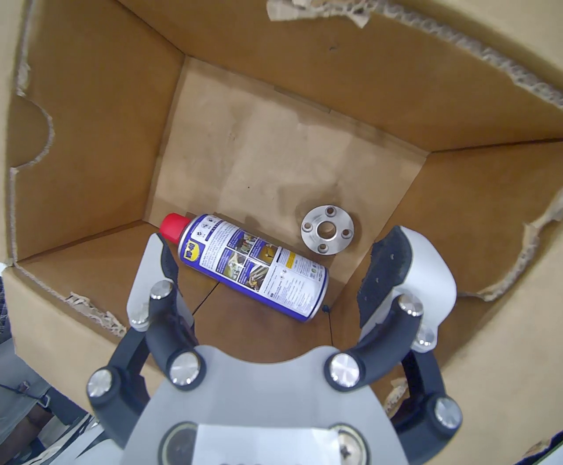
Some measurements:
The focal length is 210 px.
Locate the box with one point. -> x=286, y=145
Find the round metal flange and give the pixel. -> x=326, y=228
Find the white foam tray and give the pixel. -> Not in the image.
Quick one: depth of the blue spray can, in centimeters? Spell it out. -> Twenty-one centimetres.
